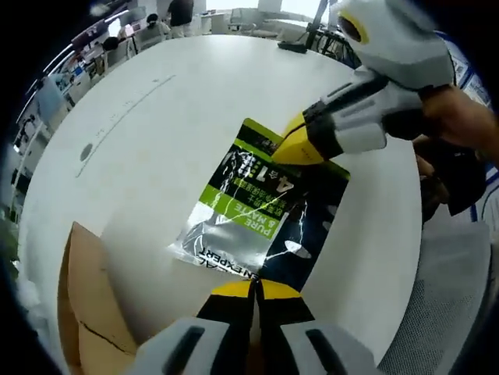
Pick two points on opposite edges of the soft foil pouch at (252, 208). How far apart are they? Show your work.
Real size ≈ 12.3 cm
Opposite edges: (207, 185), (322, 245)
Apparent size = √((322 − 207)² + (245 − 185)²) = 130 px
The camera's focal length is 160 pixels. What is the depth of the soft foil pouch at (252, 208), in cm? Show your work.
Depth = focal length × real size ÷ apparent size = 160 × 12.3 ÷ 130 = 15.1 cm
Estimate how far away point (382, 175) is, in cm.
18.9
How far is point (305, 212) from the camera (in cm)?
14.8
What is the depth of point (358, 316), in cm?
12.3
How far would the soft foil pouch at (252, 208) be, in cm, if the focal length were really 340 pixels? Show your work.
Depth = focal length × real size ÷ apparent size = 340 × 12.3 ÷ 130 = 32.2 cm
